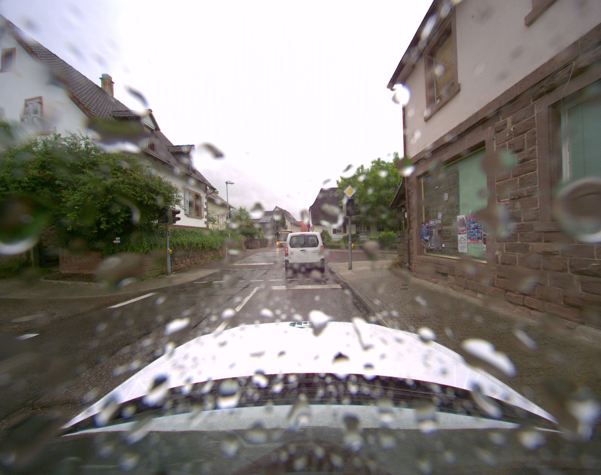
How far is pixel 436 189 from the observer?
6.26 metres

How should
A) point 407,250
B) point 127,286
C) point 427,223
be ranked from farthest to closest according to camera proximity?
1. point 127,286
2. point 407,250
3. point 427,223

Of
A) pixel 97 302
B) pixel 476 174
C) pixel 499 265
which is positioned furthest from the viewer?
pixel 97 302

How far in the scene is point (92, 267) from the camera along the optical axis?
8.91 meters

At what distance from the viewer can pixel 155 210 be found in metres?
9.62

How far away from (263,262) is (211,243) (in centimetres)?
409

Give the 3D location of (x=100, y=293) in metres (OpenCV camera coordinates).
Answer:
(-6.51, 1.80, 7.17)

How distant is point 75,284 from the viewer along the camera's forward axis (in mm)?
7913

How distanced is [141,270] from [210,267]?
377cm

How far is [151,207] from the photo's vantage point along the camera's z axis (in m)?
9.22

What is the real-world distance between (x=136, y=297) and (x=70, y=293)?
6.99ft

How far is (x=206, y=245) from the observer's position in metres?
14.7

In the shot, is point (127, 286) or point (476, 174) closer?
point (476, 174)

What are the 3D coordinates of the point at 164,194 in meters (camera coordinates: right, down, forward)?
(-5.48, -1.59, 8.81)

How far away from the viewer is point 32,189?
686cm

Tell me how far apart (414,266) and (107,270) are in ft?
37.6

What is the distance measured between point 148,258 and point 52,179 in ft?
13.0

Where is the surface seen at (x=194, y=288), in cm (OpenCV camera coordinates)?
(-646, 303, 1323)

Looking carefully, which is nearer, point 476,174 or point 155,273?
point 476,174

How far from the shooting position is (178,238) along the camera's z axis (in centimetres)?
1182

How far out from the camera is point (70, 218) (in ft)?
24.3

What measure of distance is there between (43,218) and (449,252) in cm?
1236

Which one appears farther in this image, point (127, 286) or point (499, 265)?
point (127, 286)
